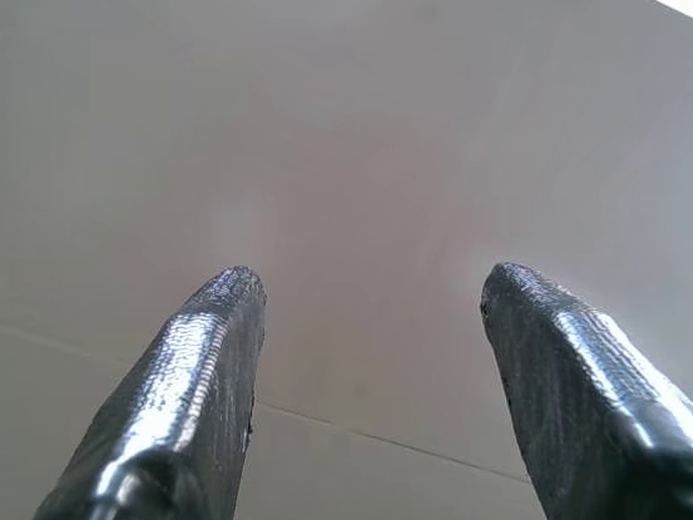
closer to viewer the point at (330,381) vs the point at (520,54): The point at (520,54)
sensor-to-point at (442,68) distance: 8.6 in
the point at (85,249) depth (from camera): 9.9 in
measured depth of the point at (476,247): 10.1 in
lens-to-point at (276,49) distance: 8.4 in
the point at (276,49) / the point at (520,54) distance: 4.1 in
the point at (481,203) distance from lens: 9.7 in
